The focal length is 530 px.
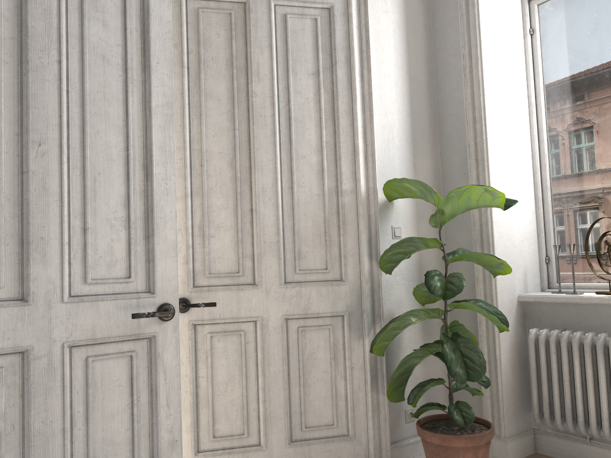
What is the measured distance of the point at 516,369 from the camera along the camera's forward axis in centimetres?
314

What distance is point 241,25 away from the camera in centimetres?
296

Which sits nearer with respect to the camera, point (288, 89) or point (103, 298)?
point (103, 298)

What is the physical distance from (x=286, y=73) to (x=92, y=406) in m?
1.97

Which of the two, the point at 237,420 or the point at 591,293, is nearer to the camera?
the point at 237,420

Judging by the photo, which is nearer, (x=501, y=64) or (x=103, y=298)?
(x=103, y=298)

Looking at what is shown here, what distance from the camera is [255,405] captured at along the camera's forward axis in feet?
9.28

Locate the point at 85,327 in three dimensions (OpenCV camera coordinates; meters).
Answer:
(-0.89, 0.38, 2.13)

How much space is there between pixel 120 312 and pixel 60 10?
1.26 meters

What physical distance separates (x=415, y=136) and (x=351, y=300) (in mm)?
1136

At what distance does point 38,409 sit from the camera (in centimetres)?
201

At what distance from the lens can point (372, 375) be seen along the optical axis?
2.96 m

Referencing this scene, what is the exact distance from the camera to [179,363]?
2.34 m

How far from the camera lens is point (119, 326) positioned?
2204 millimetres

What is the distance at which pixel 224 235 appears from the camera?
2.86m

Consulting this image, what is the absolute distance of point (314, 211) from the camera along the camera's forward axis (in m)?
2.98

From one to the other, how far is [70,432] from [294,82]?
81.5 inches

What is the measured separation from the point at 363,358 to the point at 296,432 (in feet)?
1.75

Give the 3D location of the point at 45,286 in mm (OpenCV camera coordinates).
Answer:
(-1010, 206, 2053)

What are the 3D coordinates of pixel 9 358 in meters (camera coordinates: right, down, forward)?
(-1.11, 0.47, 1.98)

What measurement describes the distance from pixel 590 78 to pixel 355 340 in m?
2.09

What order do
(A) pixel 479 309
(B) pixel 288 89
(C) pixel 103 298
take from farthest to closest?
1. (B) pixel 288 89
2. (A) pixel 479 309
3. (C) pixel 103 298

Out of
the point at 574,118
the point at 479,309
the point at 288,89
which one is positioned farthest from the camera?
the point at 574,118
